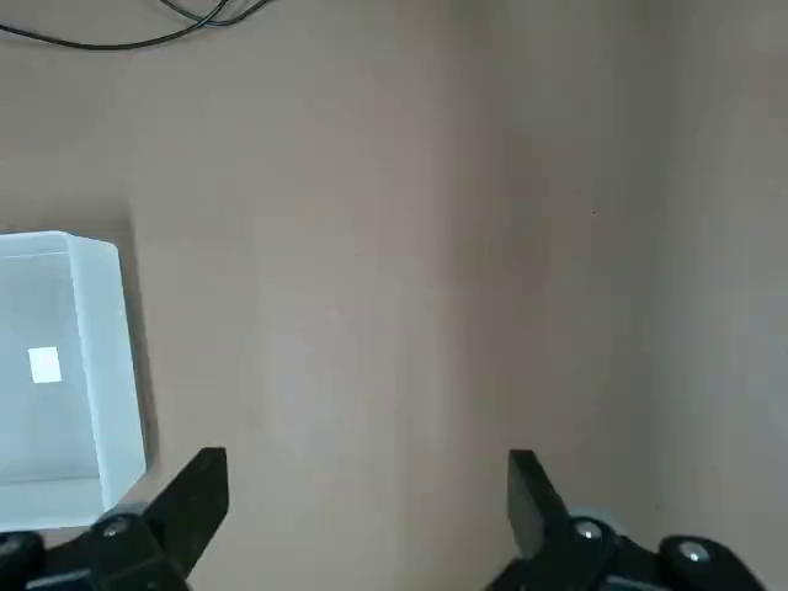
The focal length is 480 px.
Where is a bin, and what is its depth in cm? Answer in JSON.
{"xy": [54, 356], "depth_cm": 61.1}
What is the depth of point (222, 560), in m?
0.631
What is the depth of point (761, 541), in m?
0.623
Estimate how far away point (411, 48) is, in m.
0.582
